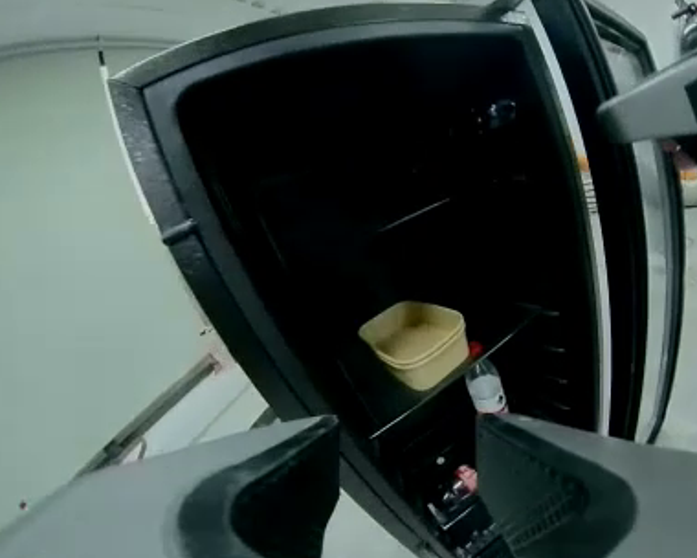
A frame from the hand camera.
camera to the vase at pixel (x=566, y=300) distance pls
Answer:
There isn't a vase in this view.
Which is further into the scene, pixel (x=375, y=384) or pixel (x=171, y=290)?
Answer:
Pixel (x=171, y=290).
Is pixel (x=239, y=278) less than 300 mm out from the lens? Reply YES or NO.
Answer:
YES.
From where this photo was taken, how far away is the container at pixel (x=413, y=344)?
Answer:
~416 mm.
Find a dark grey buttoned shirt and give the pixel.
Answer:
I don't see the dark grey buttoned shirt anywhere in the frame.
